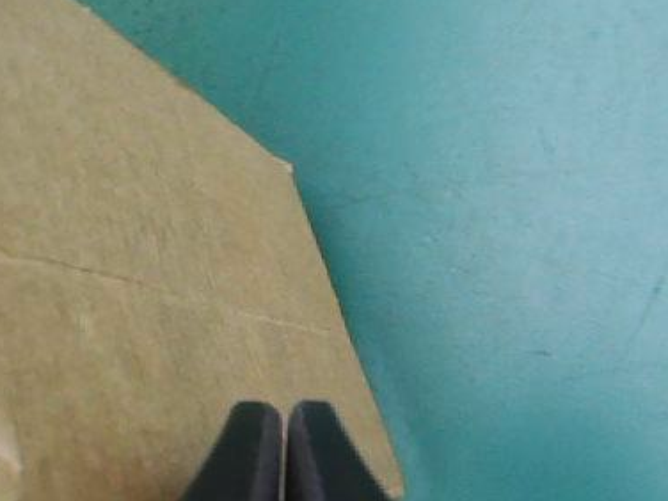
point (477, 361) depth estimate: 0.27 m.
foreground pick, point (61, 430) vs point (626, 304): Point (61, 430).
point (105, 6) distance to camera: 0.33 m.
